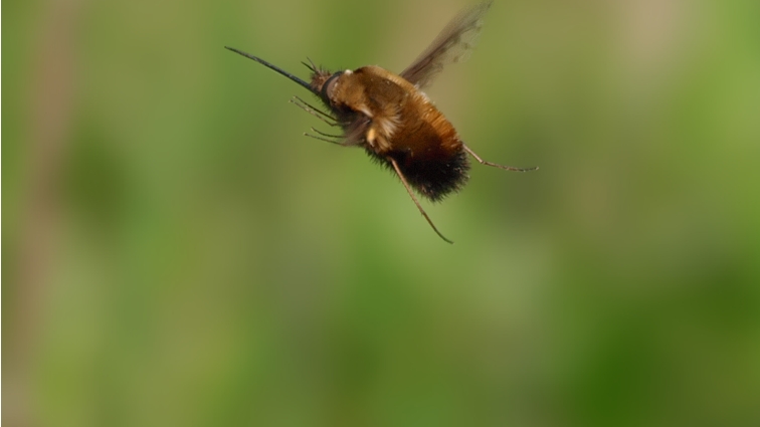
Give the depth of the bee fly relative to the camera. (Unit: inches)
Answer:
approximately 3.6 inches
